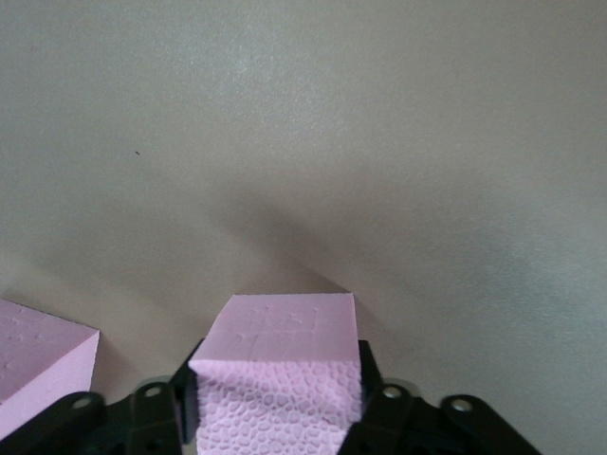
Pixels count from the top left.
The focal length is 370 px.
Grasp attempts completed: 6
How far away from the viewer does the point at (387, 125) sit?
Approximately 0.162 m
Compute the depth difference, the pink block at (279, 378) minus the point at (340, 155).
Approximately -0.039 m
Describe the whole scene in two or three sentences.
Two pink, foam-like blocks on black gripper parts with metal screws stick up from the bottom edge of the photo. Behind them is a plain, pale greyish-beige surface with soft shadows and a tiny dark speck. Nothing is being held.
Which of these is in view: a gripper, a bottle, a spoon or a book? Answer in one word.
Gripper
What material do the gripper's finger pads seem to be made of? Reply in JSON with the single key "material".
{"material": "foam"}
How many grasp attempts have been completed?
6 grasp attempts have been completed.
